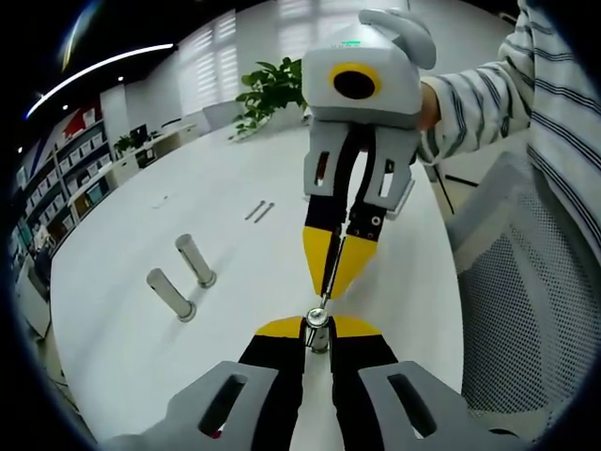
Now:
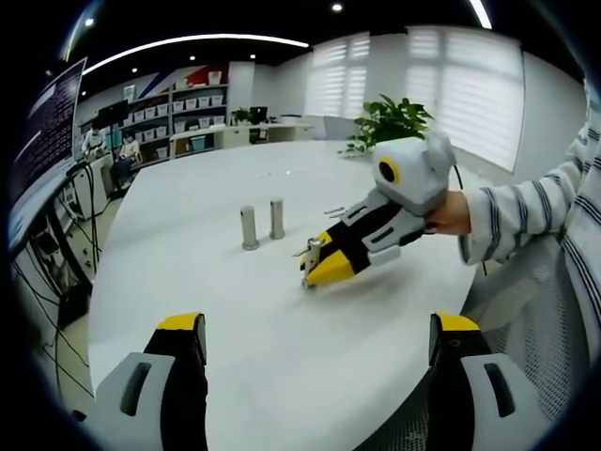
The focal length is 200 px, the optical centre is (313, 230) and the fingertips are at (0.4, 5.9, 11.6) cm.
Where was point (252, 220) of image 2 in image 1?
[168, 283]
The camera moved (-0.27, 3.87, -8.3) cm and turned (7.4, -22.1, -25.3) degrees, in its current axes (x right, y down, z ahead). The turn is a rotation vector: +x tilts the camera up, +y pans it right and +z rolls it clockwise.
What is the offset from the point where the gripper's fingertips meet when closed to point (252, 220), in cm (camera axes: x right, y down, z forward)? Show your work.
Same point in image 1: (168, 283)
Lens distortion: noticeable, but triangulation still works here
Without the rotation = (168, 283) rotated by (-7.4, 22.1, 25.3) degrees = (248, 257)
Parallax in y = 257 - 220 = 37 px
Pixels from centre = 257 - 230 = 27 px
Depth = (focal length * move down - pixels from centre * move ahead) / parallax = (200 * 3.87 - 27 * (-8.3)) / 37 = (774 - (-224.1)) / 37 = 998.1 / 37 = 27.0 cm
Right of the camera: about -8.5 cm
Down from the camera: about -1.5 cm
From the fingertips = (right, down, depth) - fingertips = (-8.5, -1.5, 27.0) - (0.4, 5.9, 11.6) = (-8.9, -7.4, 15.4) cm
Between the fingers? no
